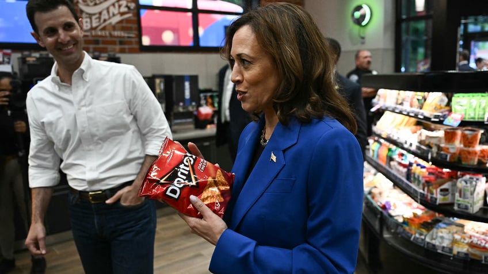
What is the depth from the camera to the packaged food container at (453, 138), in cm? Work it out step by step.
Opposite edges: (452, 127), (452, 145)
Physical size parallel to the image plane ≈ 11.0 cm
Apparent size = 145 - 127 = 18 px
Focal length ≈ 390 px
Distance = focal length · physical size / apparent size = 390 · 11.0 / 18 = 238.3 cm
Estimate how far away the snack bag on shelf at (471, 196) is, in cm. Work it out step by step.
Opposite edges: (469, 174), (470, 213)
Physical size parallel to the image plane ≈ 24.2 cm
Apparent size = √((470 - 469)² + (213 - 174)²) = 39 px
Distance = focal length · physical size / apparent size = 390 · 24.2 / 39 = 242.0 cm
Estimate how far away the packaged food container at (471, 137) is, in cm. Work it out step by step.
Opposite edges: (460, 137), (480, 137)
Physical size parallel to the image plane ≈ 12.2 cm
Apparent size = 480 - 460 = 20 px
Distance = focal length · physical size / apparent size = 390 · 12.2 / 20 = 237.9 cm
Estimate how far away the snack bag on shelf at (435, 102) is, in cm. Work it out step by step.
Opposite edges: (421, 108), (448, 108)
Physical size parallel to the image plane ≈ 17.9 cm
Apparent size = 448 - 421 = 27 px
Distance = focal length · physical size / apparent size = 390 · 17.9 / 27 = 258.6 cm
